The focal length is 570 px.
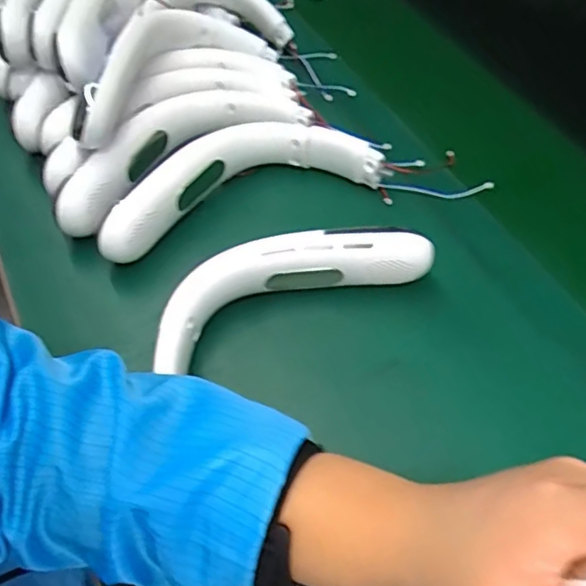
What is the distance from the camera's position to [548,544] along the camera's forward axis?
0.170 metres

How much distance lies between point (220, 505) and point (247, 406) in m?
0.052

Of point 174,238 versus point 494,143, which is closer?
point 174,238

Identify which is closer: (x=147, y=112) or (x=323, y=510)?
(x=323, y=510)

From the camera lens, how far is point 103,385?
0.925 feet

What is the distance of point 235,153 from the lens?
490 millimetres

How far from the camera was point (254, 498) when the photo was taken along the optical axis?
238mm

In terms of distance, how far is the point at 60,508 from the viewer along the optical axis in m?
0.262

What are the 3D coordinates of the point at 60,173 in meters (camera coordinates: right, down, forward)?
(-0.188, -0.096, 0.465)

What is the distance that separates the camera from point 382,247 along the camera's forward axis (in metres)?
0.410

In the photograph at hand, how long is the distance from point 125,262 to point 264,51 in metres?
0.268

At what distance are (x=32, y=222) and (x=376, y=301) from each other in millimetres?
307

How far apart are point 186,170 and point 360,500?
0.314 m

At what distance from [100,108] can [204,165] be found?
90 millimetres

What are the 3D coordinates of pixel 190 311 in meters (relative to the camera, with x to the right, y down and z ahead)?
(-0.071, 0.013, 0.394)

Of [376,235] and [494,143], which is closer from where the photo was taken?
[376,235]

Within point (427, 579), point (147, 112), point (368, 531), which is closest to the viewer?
point (427, 579)

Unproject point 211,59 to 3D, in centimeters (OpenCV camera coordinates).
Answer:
(-8.0, -23.0, 56.5)

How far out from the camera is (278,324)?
0.435 m

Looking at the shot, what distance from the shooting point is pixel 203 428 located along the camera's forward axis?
0.262m

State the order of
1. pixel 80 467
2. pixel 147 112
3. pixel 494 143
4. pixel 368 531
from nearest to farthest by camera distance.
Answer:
pixel 368 531, pixel 80 467, pixel 147 112, pixel 494 143

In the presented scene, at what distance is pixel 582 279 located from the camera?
6.226ft
